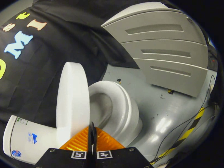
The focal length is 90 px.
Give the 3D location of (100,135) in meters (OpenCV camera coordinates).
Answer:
(-0.011, 0.079, 0.102)

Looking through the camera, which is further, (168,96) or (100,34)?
(100,34)

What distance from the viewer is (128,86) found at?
0.739 metres

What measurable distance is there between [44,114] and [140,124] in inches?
40.98

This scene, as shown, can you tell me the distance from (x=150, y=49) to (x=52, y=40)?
1038 mm

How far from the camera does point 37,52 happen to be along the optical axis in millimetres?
686

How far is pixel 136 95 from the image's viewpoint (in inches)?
25.09

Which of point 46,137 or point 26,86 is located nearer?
point 46,137

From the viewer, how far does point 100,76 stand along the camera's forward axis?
3.876 ft

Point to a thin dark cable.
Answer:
[192, 118]

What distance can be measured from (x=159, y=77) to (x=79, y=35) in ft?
3.267

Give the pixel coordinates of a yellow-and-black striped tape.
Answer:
(189,131)

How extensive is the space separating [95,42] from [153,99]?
36.59 inches

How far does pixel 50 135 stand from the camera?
1.005ft

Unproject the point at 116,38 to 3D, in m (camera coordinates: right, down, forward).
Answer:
(0.027, -0.208, 0.321)

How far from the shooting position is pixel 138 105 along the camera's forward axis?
58.3cm

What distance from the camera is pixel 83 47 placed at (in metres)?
0.995

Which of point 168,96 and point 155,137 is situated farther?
point 168,96

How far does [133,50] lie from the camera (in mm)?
352
